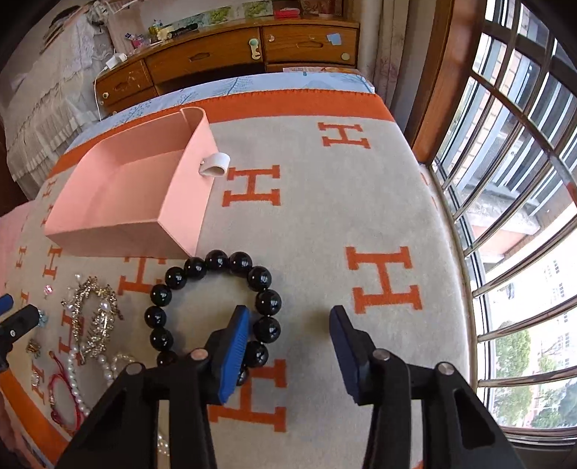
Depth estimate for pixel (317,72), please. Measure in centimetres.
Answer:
Maybe 32 centimetres.
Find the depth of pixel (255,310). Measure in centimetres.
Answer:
Approximately 13 centimetres.
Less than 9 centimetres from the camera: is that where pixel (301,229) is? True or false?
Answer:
false
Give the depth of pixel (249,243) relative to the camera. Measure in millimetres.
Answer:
It's 152 millimetres away.
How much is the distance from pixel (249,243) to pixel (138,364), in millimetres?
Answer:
Somewhere around 105 millimetres.
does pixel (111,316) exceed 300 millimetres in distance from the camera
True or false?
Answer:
false
